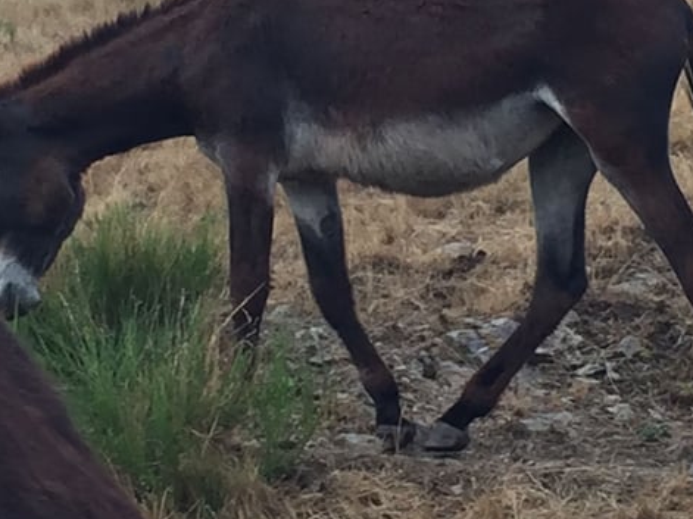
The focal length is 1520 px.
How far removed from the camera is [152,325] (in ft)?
18.0

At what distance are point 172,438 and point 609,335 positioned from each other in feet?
8.55

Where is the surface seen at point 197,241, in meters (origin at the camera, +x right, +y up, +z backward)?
(-0.61, 0.07, -6.30)

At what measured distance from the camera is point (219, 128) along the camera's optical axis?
560 centimetres

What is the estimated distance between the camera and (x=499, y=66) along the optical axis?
17.4 feet

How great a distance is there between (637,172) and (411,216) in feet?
10.2

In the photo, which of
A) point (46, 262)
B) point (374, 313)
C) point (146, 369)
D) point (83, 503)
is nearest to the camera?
point (83, 503)

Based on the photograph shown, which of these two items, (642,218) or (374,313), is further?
(374,313)

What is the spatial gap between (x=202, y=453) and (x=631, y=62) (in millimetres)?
1981

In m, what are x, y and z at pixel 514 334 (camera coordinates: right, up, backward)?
(0.63, -0.28, -5.68)

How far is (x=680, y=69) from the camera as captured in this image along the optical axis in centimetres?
535

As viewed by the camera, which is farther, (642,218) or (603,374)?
(603,374)

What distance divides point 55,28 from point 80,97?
8.00 m

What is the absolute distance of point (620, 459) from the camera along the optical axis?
529cm

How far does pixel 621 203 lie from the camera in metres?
8.04

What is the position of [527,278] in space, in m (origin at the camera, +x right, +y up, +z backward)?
(0.85, -0.09, -7.15)

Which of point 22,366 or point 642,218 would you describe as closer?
point 22,366

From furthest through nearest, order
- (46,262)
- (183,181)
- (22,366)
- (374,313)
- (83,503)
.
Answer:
(183,181)
(374,313)
(46,262)
(22,366)
(83,503)

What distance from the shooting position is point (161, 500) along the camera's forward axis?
173 inches

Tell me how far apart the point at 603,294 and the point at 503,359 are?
1.50m

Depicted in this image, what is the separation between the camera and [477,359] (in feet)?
21.0

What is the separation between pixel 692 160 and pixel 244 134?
4179 millimetres

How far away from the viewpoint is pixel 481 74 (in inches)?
209
